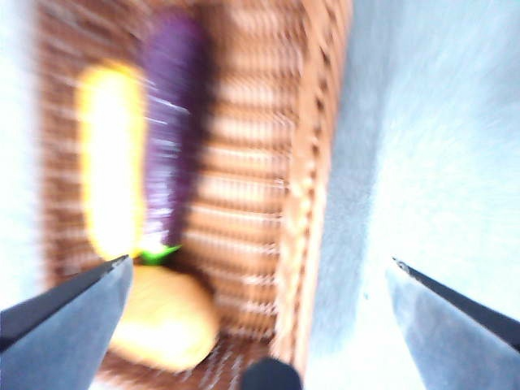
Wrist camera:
Question: In gripper-forward terms, how far away is the brown wicker basket located at (x=253, y=231) from the tips? Measure in mm.
Answer: 125 millimeters.

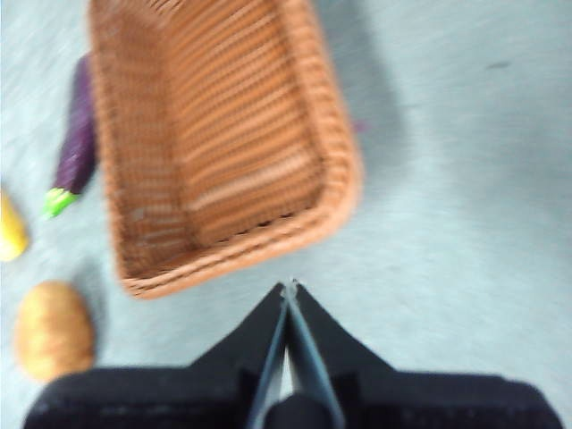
Question: In gripper-forward terms, how far away is the brown wicker basket located at (x=229, y=154) from the tips? Measure in mm.
Answer: 212 millimeters.

